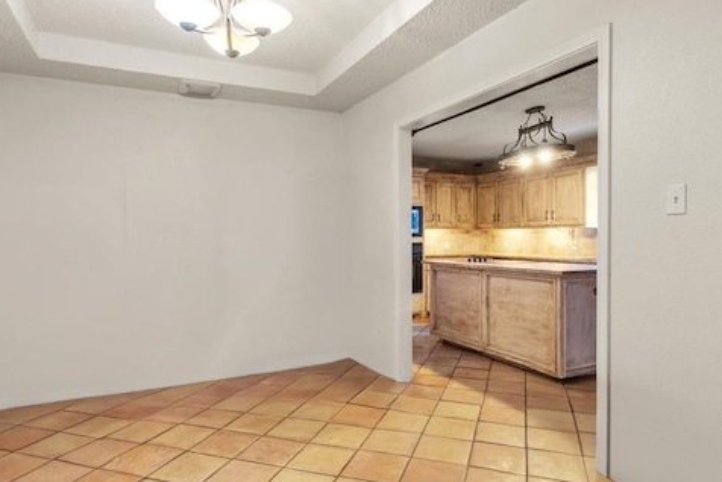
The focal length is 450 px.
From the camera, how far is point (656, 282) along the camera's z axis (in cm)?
185

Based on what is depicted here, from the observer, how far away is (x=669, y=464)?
6.05 ft

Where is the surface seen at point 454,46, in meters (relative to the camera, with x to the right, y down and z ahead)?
(0.61, -1.28, 2.90)

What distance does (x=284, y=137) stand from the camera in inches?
165

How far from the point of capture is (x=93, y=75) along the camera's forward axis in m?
3.34

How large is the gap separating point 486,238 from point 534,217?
114cm

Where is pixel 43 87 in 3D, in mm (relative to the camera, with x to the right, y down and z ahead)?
(-2368, -1153, 3368)

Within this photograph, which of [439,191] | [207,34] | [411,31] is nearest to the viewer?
[207,34]

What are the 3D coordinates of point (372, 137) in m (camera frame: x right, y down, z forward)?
(0.10, -0.93, 3.97)

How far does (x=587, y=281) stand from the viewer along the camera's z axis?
3739 mm

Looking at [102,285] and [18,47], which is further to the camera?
[102,285]

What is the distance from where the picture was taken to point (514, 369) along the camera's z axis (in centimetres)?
407

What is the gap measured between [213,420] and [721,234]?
2.94m

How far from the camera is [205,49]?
131 inches

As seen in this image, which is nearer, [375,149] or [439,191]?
[375,149]

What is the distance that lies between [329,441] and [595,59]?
2514 mm

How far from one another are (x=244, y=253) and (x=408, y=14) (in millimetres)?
2443

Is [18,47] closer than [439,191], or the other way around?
[18,47]

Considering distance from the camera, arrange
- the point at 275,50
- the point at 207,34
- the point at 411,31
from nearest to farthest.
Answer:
the point at 207,34 < the point at 411,31 < the point at 275,50

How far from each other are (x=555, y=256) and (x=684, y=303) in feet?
16.2

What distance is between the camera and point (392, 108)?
3.65 meters

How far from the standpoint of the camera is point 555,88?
157 inches

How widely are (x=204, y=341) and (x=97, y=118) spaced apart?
1.99 meters
